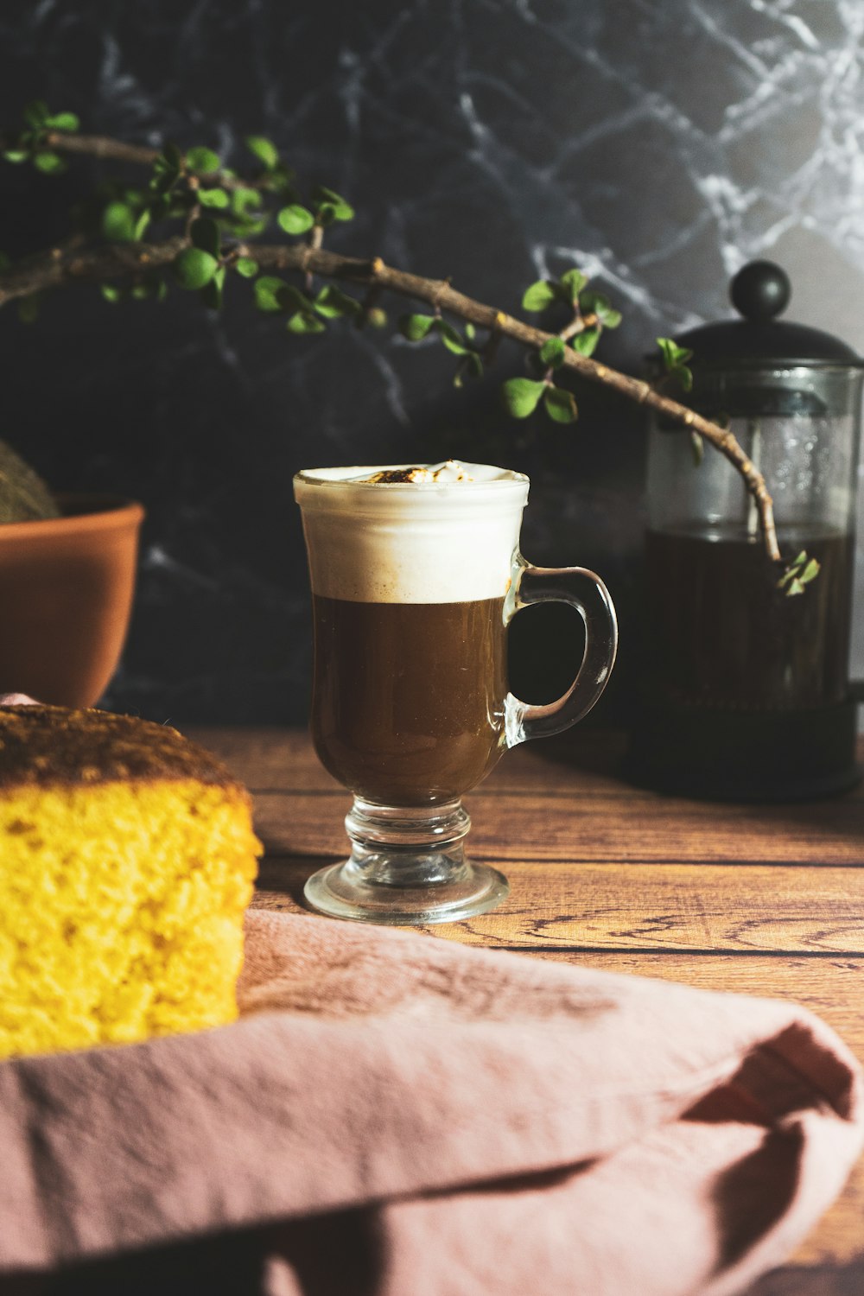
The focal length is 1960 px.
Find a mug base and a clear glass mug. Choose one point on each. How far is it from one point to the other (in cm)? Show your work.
Mug base: pixel (407, 898), depth ≈ 63.5 cm
Clear glass mug: pixel (427, 671), depth ≈ 62.8 cm
Difference across the image ≈ 7.4 cm
Depth difference = 63.5 − 62.8 = 0.7 cm
Total distance = √(difference across the image² + depth difference²) = √(7.4² + 0.7²) = 7.4 cm
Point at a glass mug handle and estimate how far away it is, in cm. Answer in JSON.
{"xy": [592, 656], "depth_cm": 66.4}
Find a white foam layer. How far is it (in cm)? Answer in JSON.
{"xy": [411, 530], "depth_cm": 61.5}
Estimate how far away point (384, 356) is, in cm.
85.3
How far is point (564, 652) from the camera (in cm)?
86.5
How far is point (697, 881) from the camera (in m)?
0.659
